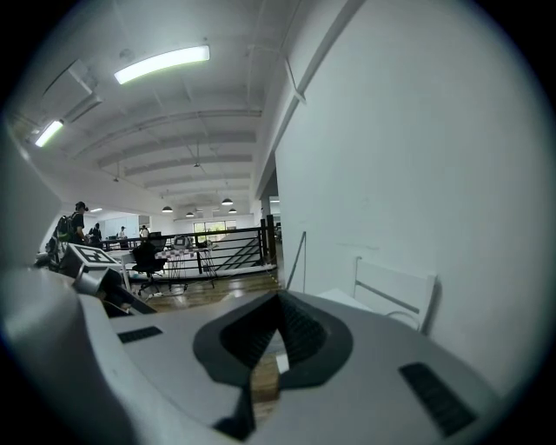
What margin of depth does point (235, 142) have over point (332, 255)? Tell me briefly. With point (332, 255) set to zero depth, point (235, 142) sits at 99 in.
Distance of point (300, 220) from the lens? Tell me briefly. From where the picture was taken, point (300, 220) is about 45 in away.
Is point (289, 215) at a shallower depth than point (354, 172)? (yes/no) No
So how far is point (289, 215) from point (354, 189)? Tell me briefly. A string stretched from point (289, 215) to point (354, 189) would measure 35 in.
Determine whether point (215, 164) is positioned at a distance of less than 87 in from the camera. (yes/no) No
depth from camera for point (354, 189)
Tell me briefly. The depth of point (354, 189) is 21 in.
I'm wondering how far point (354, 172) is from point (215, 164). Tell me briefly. Point (215, 164) and point (354, 172) sit about 190 in from each other.
